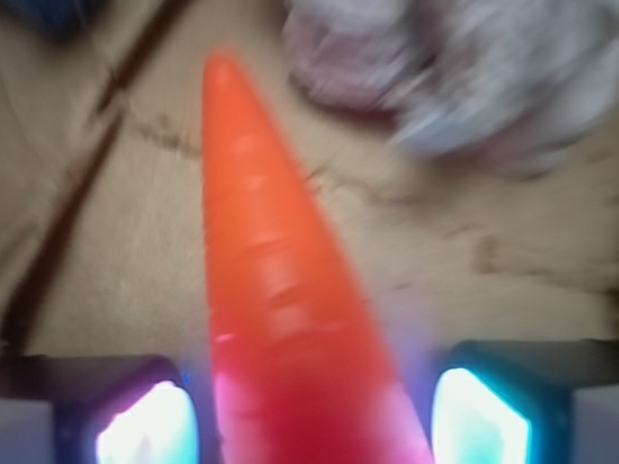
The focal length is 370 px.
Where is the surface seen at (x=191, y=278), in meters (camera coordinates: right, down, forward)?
(-0.021, 0.008, 0.066)

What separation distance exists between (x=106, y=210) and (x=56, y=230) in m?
0.01

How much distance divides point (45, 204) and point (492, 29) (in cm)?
7.8

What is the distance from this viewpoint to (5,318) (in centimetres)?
6.3

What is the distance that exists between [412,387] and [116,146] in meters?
0.07

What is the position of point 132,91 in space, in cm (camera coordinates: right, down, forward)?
(-3.5, -2.8, 7.2)

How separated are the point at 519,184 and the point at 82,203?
0.268 feet

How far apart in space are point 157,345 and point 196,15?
66 mm

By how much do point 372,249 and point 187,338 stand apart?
37mm

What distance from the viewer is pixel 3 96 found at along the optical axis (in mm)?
73

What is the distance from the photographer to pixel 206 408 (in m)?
0.06

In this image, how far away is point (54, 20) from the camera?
2.77 inches

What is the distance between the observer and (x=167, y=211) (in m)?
0.07

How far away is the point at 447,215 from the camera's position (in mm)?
68

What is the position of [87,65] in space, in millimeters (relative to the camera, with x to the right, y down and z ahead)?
(-46, -34, 73)

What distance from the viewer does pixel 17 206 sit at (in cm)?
6.8

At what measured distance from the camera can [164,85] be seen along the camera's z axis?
7.2 cm

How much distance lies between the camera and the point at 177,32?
0.243 feet
